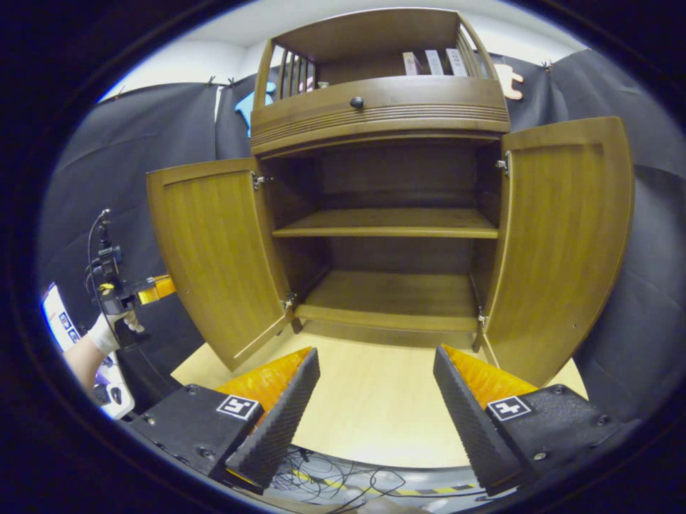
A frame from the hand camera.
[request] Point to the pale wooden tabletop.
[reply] (376, 407)
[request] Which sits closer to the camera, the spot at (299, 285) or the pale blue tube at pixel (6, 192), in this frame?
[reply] no pale blue tube in this image
